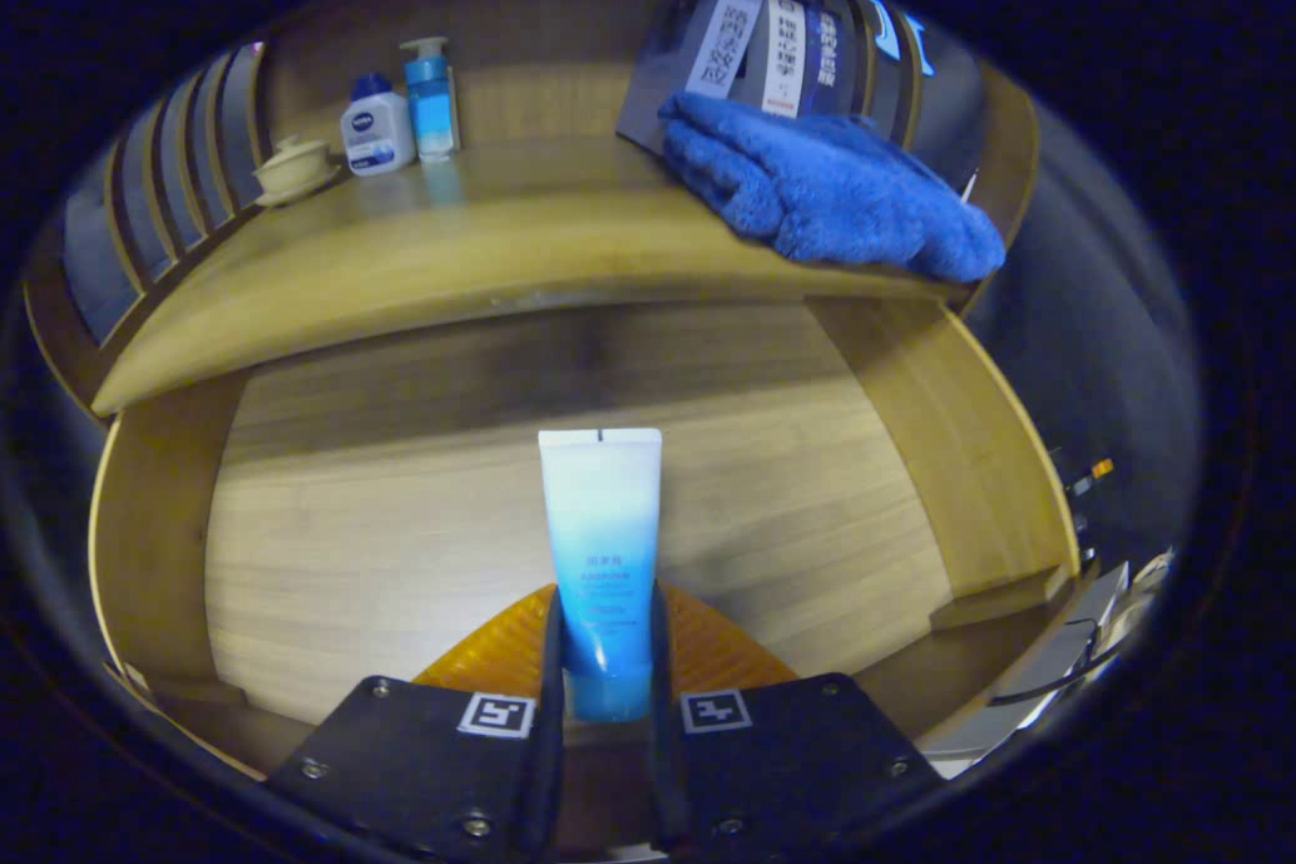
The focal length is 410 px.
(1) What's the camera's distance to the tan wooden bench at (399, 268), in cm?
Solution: 13.4 cm.
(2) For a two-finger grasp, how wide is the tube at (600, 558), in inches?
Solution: 1.2 in.
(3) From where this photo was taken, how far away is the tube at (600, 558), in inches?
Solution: 4.7 in.
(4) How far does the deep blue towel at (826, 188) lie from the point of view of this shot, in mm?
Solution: 112 mm.
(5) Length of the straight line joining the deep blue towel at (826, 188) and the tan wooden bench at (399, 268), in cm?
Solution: 17.0 cm.
